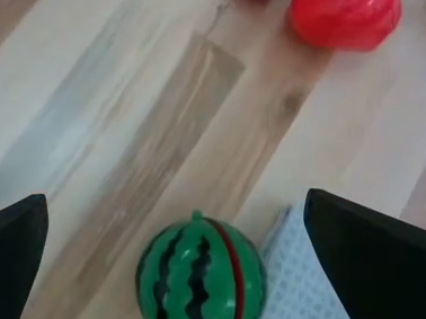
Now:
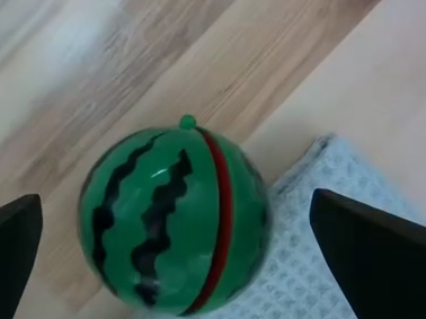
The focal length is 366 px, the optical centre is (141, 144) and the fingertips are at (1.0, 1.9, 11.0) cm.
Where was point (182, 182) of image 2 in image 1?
[207, 255]
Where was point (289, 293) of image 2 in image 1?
out of view
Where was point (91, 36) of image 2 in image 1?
[115, 164]
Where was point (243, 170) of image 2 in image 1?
[242, 241]
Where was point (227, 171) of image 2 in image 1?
[232, 244]
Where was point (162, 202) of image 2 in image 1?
[195, 270]
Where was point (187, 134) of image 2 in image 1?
[201, 224]
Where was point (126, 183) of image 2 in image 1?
[172, 262]
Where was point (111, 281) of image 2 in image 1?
out of view
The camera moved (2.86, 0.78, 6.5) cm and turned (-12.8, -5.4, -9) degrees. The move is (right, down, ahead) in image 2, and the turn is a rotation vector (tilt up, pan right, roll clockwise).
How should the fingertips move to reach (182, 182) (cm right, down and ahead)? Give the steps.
Same point in image 1: (207, 255)
Lens distortion: small
Corrected for the turn = (207, 255) rotated by (12.8, 5.4, 9) degrees = (228, 183)
Shift in x = 228 - 182 = 46 px
Pixels from centre = 228 - 141 = 87 px
Depth = (focal length * move right - pixels from centre * move ahead) / shift = (366 * 2.86 - 87 * 6.5) / 46 = (1046.76 - 565.5) / 46 = 481.26 / 46 = 10.5 cm
Right of the camera = (x - centre x) * depth / focal length = (182 - 141) * 10.5 / 366 = 1.2 cm
Down from the camera = (y - centre y) * depth / focal length = (182 - 144) * 10.5 / 366 = 1.1 cm
Offset = (right, down, depth) - fingertips = (1.2, 1.1, 10.5) - (1.0, 1.9, 11.0) = (0.2, -0.8, -0.5) cm
Between the fingers? yes
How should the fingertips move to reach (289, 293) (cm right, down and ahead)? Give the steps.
Same point in image 1: out of view, so can't triangulate
Estimated depth ~ 15.4 cm
Right of the camera = (x - centre x) * depth / focal length = (289 - 141) * 15.4 / 366 = 6.2 cm
Down from the camera = (y - centre y) * depth / focal length = (293 - 144) * 15.4 / 366 = 6.3 cm
Offset = (right, down, depth) - fingertips = (6.2, 6.3, 15.4) - (1.0, 1.9, 11.0) = (5.2, 4.4, 4.4) cm
Between the fingers? no
